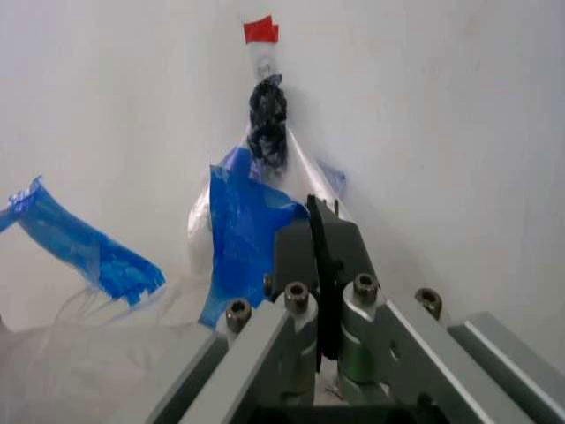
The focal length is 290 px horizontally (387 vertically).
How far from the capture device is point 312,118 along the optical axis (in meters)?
0.502

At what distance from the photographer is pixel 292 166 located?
477mm

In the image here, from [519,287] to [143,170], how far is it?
0.708 m

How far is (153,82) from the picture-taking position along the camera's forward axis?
0.552m

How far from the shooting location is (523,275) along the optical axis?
46.6 centimetres

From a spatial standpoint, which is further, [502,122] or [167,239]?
[167,239]

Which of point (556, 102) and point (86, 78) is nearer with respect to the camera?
point (556, 102)

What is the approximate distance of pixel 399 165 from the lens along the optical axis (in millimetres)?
484

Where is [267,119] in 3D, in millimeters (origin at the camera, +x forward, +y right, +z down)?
(471, -18, -117)

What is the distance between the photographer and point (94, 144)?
1.994 ft

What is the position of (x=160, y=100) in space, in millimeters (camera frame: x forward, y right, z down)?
(557, -230, -167)

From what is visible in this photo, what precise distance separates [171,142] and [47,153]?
313 mm

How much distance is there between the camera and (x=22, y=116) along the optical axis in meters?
0.633

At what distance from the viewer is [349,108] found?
48.7 centimetres

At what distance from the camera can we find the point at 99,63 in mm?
569

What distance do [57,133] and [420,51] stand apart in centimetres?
72.8

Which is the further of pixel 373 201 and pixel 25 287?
pixel 25 287

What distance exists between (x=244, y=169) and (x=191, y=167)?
13.9 centimetres

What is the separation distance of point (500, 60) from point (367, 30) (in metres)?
0.200

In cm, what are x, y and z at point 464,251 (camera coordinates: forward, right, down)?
(48.2, 31.5, 4.5)

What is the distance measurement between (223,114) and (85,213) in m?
0.379
